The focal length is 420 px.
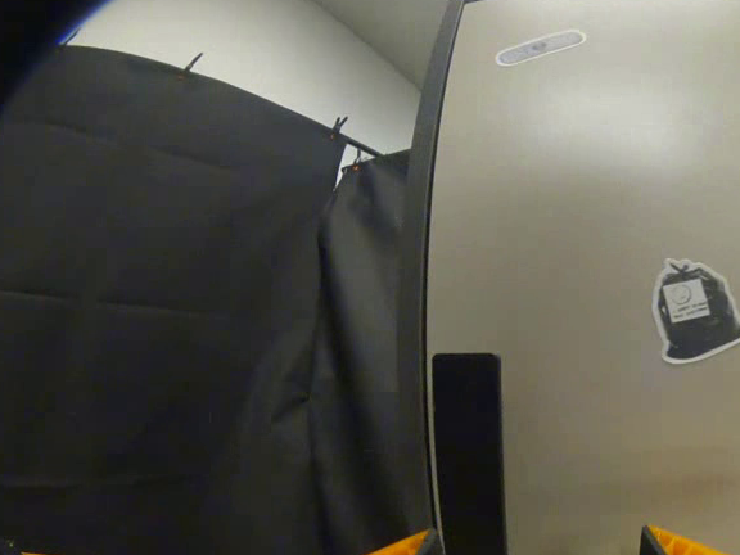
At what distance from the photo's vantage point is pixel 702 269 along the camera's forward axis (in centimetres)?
13.5

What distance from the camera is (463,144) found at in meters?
0.233

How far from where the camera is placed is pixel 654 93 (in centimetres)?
16.9

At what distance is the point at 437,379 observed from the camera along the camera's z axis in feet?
0.660

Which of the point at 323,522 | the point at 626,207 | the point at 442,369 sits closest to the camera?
the point at 626,207

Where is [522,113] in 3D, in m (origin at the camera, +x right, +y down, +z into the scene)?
(0.078, -0.113, 0.216)

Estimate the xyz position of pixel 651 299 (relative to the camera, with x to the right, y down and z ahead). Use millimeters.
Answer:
(120, 8, 147)

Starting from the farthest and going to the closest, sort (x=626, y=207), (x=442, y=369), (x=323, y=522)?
(x=323, y=522) → (x=442, y=369) → (x=626, y=207)

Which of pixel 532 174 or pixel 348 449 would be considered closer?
pixel 532 174

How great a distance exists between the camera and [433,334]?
212 millimetres

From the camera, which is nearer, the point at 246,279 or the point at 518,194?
the point at 518,194

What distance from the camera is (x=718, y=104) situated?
5.68 inches

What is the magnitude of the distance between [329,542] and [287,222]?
0.891 m

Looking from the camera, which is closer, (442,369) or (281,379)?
(442,369)

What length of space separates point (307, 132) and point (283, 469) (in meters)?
1.001

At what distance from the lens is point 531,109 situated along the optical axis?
213 mm

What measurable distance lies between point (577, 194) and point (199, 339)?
0.817 meters

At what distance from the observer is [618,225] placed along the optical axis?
0.542 ft

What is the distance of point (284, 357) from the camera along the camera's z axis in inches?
37.86

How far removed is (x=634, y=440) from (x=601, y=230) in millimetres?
113

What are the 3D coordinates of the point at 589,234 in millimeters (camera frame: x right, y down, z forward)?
(100, -26, 173)

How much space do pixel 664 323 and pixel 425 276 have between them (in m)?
0.127

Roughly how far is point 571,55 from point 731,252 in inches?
6.93
